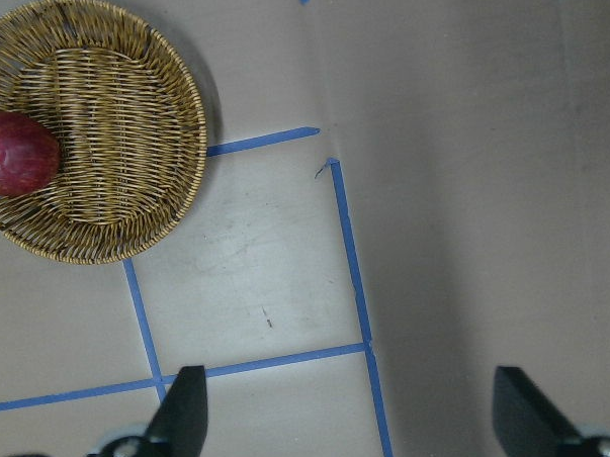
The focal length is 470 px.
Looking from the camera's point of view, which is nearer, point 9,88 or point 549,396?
point 9,88

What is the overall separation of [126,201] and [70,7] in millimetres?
188

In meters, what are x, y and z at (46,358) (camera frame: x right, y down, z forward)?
(-0.293, 0.147, 0.528)

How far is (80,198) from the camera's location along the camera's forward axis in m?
0.49

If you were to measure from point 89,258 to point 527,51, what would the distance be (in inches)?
18.87

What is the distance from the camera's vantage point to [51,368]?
52.9cm

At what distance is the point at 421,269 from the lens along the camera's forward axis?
0.49m

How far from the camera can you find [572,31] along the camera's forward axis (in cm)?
45.1

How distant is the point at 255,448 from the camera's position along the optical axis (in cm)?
53.8

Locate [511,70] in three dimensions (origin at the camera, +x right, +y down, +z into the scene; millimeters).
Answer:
(202, -155, 458)

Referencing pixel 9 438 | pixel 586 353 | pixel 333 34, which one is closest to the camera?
pixel 333 34

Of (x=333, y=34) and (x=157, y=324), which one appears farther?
(x=157, y=324)

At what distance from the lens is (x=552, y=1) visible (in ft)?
1.47

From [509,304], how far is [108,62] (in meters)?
0.48

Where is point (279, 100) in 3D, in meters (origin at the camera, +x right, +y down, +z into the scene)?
(-0.025, -0.129, 0.471)

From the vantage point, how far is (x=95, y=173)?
19.03 inches

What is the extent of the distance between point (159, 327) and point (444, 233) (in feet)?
1.06

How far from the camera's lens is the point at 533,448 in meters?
0.12

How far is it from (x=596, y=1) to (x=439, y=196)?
23.6 cm

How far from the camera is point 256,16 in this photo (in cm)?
45.8

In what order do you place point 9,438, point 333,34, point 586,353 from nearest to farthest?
point 333,34, point 586,353, point 9,438

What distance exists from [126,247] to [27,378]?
0.707 feet

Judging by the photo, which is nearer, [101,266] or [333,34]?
[333,34]
